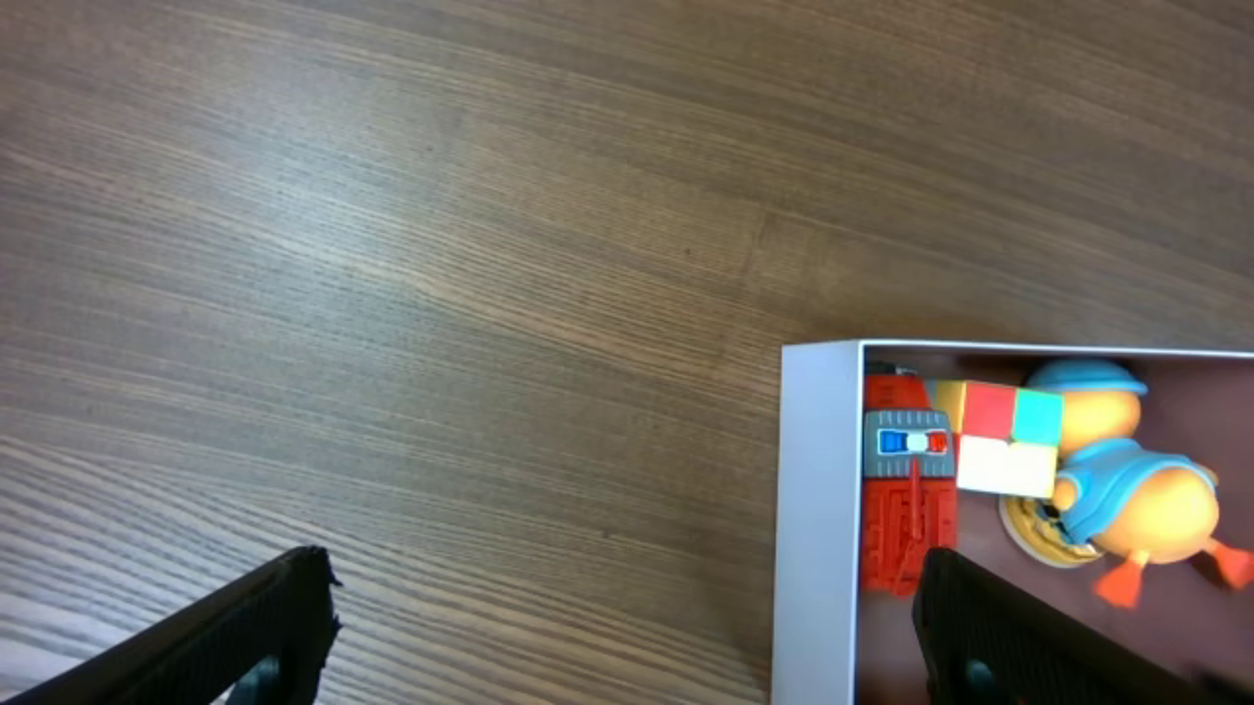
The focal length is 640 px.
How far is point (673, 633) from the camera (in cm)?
32.6
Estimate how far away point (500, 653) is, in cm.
31.9
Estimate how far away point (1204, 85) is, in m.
0.359
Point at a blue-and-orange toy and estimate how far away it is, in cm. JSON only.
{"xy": [1133, 502], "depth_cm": 27.9}
